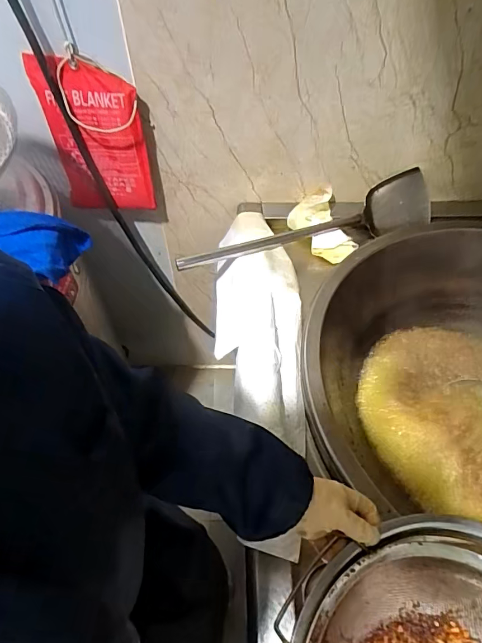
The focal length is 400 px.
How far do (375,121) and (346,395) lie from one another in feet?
1.813

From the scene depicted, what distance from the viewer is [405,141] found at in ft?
2.750

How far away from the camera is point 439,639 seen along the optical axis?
43.2 cm

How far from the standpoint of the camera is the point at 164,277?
122.3 centimetres

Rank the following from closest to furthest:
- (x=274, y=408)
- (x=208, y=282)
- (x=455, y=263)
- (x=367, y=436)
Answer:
1. (x=274, y=408)
2. (x=367, y=436)
3. (x=455, y=263)
4. (x=208, y=282)

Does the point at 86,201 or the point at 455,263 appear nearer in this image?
the point at 455,263

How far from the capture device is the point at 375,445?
75.8 centimetres

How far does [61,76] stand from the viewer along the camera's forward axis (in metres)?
0.833

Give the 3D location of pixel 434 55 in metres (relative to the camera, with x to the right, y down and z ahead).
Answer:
(0.339, -0.466, 0.707)

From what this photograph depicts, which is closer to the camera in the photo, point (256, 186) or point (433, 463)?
point (433, 463)

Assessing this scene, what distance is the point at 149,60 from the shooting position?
0.900 metres

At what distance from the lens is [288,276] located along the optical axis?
85.2 cm

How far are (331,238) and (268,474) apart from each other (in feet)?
2.089

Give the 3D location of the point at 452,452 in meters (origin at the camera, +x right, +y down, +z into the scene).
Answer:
(0.382, 0.236, 0.728)

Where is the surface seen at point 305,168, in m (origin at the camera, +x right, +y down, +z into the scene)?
(0.147, -0.348, 0.919)

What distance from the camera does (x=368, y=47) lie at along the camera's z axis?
70.8 centimetres

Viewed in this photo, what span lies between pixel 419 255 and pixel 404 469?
44.9 centimetres

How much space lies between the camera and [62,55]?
81.4 centimetres

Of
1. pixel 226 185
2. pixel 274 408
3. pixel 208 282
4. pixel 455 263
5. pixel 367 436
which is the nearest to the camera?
pixel 274 408

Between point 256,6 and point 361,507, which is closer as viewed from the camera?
point 361,507

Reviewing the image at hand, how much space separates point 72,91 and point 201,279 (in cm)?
56.7

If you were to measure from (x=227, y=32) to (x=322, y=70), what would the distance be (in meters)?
0.187

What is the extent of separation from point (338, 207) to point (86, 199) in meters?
0.630
